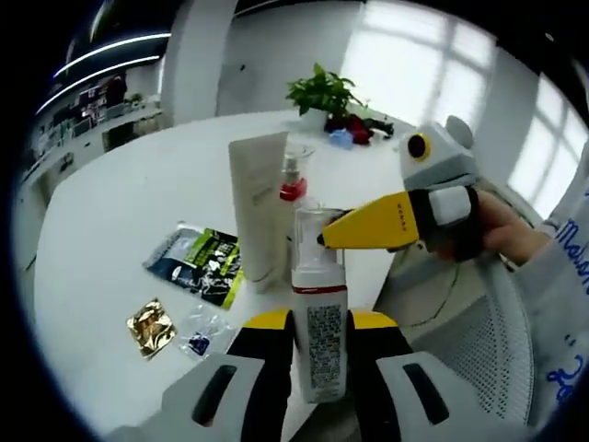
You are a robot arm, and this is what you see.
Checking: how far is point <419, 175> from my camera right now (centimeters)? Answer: 16.2
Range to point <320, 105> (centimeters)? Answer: 80.3
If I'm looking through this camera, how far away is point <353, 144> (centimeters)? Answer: 90.5
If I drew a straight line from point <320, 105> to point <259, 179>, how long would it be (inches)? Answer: 33.9
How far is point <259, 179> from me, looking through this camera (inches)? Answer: 5.5
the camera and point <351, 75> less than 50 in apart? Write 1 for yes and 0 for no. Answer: 0
